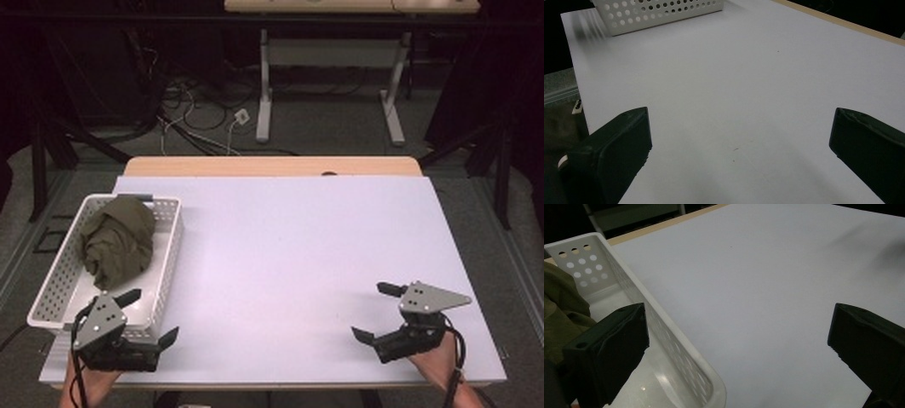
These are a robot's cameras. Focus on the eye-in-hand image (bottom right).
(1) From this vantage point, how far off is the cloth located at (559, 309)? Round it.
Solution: 17 cm
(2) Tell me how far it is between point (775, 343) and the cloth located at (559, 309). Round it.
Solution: 22 cm
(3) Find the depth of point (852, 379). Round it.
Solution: 18 cm
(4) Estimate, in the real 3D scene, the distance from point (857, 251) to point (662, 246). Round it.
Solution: 39 cm
